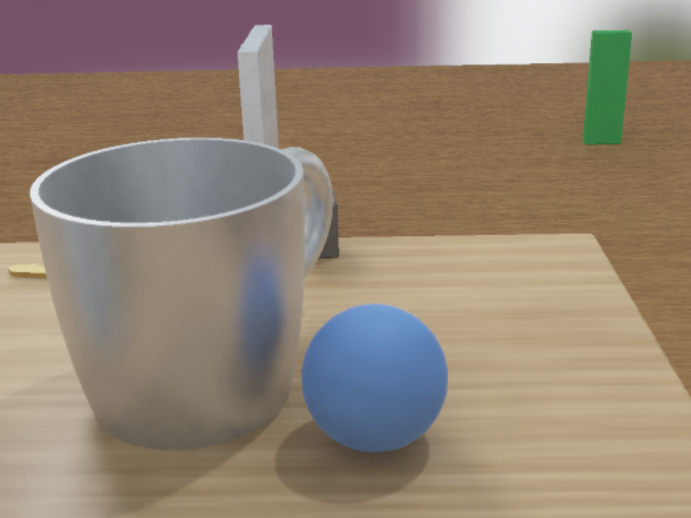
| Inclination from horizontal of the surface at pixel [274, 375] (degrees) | 80 |
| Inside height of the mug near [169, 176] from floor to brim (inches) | 2.7 |
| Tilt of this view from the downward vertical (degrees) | 66 |
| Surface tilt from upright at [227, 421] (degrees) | 13 |
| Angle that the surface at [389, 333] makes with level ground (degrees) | 25 |
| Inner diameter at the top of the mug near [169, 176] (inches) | 2.7 |
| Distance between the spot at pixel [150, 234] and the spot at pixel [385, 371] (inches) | 2.6 |
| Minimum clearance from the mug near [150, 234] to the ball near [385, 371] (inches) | 0.3 |
